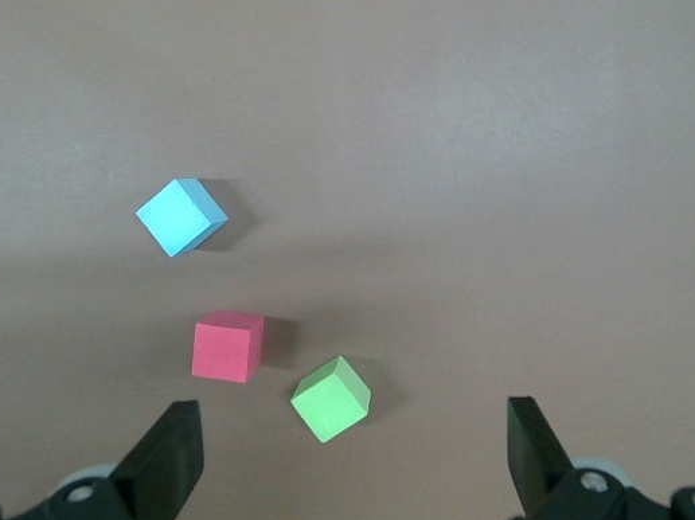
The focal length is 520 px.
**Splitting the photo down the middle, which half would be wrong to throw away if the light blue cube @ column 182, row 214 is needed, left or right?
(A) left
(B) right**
A

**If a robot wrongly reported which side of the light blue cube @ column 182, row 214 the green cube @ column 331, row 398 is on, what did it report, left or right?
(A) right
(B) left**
B

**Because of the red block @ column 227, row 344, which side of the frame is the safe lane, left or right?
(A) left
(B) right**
B

